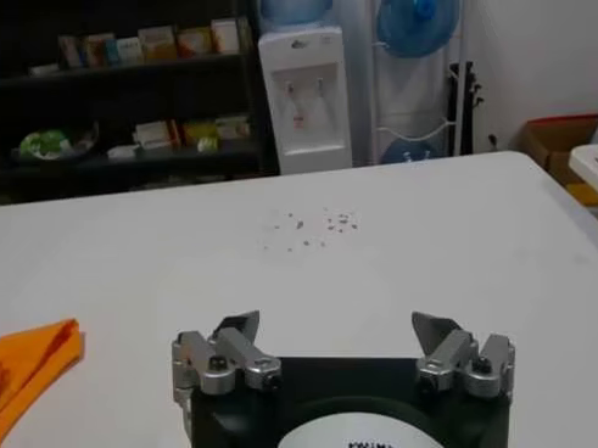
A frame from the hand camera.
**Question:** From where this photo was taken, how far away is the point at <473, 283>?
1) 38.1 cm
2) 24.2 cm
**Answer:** 1) 38.1 cm

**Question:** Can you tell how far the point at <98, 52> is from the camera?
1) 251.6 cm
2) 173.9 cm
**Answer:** 2) 173.9 cm

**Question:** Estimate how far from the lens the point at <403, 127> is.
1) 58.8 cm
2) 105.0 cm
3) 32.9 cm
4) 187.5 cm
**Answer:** 4) 187.5 cm

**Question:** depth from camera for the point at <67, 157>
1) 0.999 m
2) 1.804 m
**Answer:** 2) 1.804 m

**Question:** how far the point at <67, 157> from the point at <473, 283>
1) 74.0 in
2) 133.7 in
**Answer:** 1) 74.0 in

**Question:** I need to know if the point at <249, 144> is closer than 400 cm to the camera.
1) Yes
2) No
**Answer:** 1) Yes

